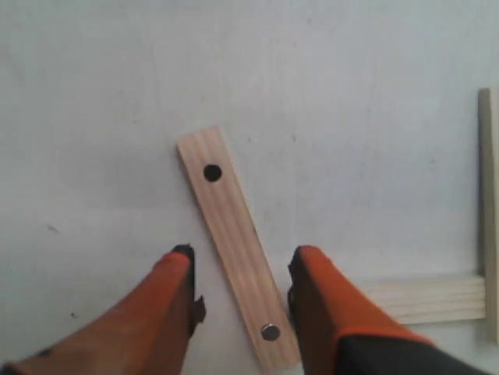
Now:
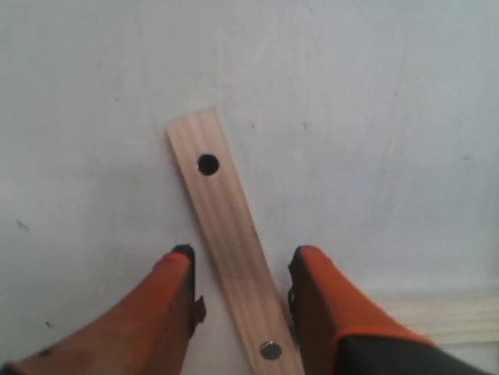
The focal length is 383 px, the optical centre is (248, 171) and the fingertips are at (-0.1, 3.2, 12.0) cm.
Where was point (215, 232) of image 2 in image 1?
[220, 230]
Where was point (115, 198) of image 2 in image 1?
[132, 204]
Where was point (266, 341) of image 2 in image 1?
[266, 324]
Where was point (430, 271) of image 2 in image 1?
[409, 259]
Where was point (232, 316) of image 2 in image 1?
[236, 302]
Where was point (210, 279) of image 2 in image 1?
[216, 271]
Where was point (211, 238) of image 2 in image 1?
[216, 236]
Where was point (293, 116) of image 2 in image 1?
[283, 130]
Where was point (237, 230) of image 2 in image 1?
[238, 228]
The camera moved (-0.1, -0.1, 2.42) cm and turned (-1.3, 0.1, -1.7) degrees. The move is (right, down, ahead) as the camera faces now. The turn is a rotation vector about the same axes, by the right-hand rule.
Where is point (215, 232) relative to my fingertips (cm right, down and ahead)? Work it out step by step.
In image 1: (220, 230)
Lens distortion: small
Without the rotation = (220, 230) rotated by (1.3, -0.1, 1.7) degrees = (218, 220)
Parallax in y = 220 − 232 = -12 px
Pixels from centre = 220 − 171 = 49 px
Depth = (focal length × move down − pixels from centre × move ahead) ÷ parallax = (383 × (-0.1) − 49 × 2.42) ÷ (-12) = (-38.3 − 118.58) ÷ (-12) = -156.88 ÷ (-12) = 13.1 cm
Right of the camera = (x − centre x) × depth ÷ focal length = (215 − 248) × 13.1 ÷ 383 = -1.1 cm
Down from the camera = (y − centre y) × depth ÷ focal length = (232 − 171) × 13.1 ÷ 383 = 2.1 cm
From the fingertips = (right, down, depth) − fingertips = (-1.1, 2.1, 13.1) − (-0.1, 3.2, 12.0) = (-1.0, -1.1, 1.1) cm
Would closing now pinch that exact spot? maybe
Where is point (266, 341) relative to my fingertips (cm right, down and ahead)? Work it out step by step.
In image 1: (266, 324)
Lens distortion: small
Without the rotation = (266, 324) rotated by (1.3, -0.1, 1.7) degrees = (261, 314)
Parallax in y = 314 − 341 = -27 px
Pixels from centre = 314 − 171 = 143 px
Depth = (focal length × move down − pixels from centre × move ahead) ÷ parallax = (383 × (-0.1) − 143 × 2.42) ÷ (-27) = (-38.3 − 346.06) ÷ (-27) = -384.36 ÷ (-27) = 14.2 cm
Right of the camera = (x − centre x) × depth ÷ focal length = (266 − 248) × 14.2 ÷ 383 = 0.7 cm
Down from the camera = (y − centre y) × depth ÷ focal length = (341 − 171) × 14.2 ÷ 383 = 6.3 cm
From the fingertips = (right, down, depth) − fingertips = (0.7, 6.3, 14.2) − (-0.1, 3.2, 12.0) = (0.8, 3.1, 2.2) cm
Would closing now pinch that exact spot? no
